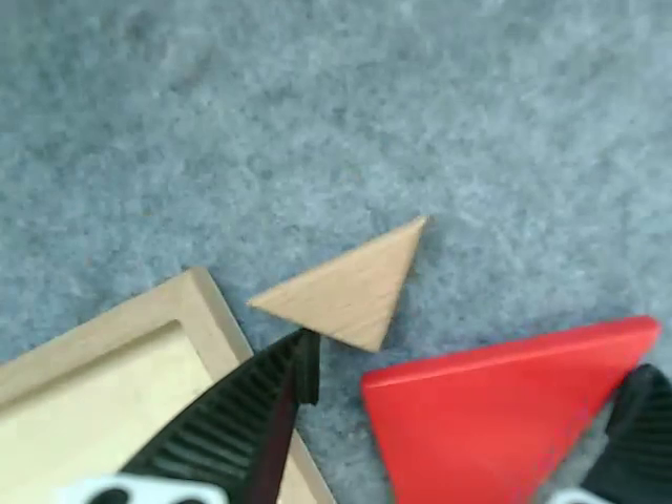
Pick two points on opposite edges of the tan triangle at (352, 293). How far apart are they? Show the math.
Actual span ~ 2.3 cm
Edge pixels: (336, 258), (379, 348)
Apparent span = sqrt((379 - 336)**2 + (348 - 258)**2) = 100 px
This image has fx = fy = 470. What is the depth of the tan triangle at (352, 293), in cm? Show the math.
Distance = focal length * actual span / apparent span = 470 * 2.3 / 100 = 10.8 cm
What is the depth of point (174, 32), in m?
0.11
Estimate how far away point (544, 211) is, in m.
0.10
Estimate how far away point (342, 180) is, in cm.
11.2
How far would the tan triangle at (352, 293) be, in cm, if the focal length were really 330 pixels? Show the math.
Distance = focal length * actual span / apparent span = 330 * 2.3 / 100 = 7.6 cm
